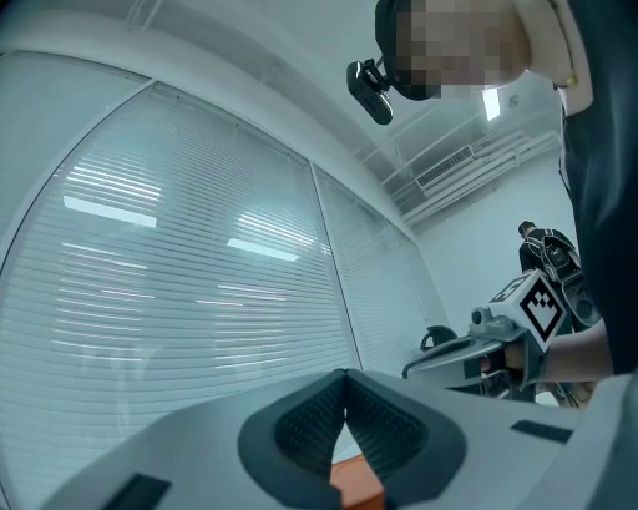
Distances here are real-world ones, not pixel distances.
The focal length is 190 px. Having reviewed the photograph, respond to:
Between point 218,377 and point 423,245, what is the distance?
9.635 feet

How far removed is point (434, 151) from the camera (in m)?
2.283

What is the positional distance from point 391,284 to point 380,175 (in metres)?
2.106

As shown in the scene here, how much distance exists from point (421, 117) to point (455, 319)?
2.587 metres

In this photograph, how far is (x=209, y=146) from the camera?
72.2cm

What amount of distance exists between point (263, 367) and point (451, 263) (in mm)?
2672

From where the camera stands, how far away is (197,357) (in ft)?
1.217

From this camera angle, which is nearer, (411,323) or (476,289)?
(411,323)

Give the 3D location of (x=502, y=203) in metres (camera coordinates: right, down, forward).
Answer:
(2.553, -0.806, 1.923)

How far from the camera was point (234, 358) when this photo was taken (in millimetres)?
427

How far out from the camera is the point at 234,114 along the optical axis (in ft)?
2.966

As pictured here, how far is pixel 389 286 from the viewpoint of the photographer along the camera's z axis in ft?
4.006

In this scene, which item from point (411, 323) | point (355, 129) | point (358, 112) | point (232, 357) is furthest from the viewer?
point (355, 129)

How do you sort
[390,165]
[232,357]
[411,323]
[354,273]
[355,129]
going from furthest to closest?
[390,165]
[355,129]
[411,323]
[354,273]
[232,357]

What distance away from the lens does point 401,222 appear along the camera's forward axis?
2494mm

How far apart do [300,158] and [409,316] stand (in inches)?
53.11

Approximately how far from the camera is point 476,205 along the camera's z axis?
7.235 feet

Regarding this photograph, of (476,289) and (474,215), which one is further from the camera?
(474,215)

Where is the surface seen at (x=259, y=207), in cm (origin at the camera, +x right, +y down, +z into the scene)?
(-24.4, -19.6, 76.4)

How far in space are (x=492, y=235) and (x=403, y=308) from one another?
6.554 feet

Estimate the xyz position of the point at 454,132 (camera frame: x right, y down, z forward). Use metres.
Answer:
(1.749, -1.706, 1.944)

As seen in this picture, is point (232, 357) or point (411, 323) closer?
point (232, 357)

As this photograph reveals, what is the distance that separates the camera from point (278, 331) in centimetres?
55.1
